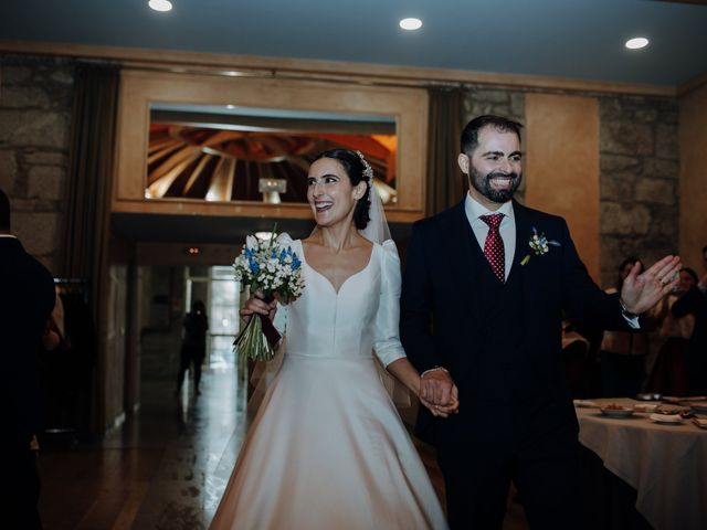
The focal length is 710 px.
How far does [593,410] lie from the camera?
3746mm

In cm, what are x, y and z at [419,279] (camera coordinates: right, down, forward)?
(22, 5, 241)

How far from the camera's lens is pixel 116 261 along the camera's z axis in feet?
25.6

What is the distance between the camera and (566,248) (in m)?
2.40

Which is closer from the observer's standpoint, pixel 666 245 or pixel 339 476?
pixel 339 476

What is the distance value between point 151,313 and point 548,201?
10067 millimetres

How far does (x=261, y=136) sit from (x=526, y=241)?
17.7 ft

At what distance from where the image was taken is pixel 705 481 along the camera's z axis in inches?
123

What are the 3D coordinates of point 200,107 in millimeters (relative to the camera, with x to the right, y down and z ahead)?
(-1554, -1599, 7211)

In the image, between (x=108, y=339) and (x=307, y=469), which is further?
(x=108, y=339)

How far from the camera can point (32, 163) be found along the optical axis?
6.90 meters

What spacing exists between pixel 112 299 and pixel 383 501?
19.9 feet

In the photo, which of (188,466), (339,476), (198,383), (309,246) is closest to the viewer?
(339,476)

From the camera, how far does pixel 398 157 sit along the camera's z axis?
24.5ft

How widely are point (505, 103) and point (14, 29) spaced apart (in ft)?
16.1

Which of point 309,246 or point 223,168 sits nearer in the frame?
point 309,246

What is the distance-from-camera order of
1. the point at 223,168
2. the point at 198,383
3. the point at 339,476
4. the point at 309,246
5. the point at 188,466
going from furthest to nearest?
the point at 198,383, the point at 223,168, the point at 188,466, the point at 309,246, the point at 339,476

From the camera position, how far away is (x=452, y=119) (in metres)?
7.43

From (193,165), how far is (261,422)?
5.20 meters

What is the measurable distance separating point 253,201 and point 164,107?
4.25ft

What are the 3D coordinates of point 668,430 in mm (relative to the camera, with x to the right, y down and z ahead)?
(1418, 743, 3191)

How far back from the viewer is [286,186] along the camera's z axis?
7.36 metres

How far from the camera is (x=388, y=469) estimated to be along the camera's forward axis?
2.32 meters
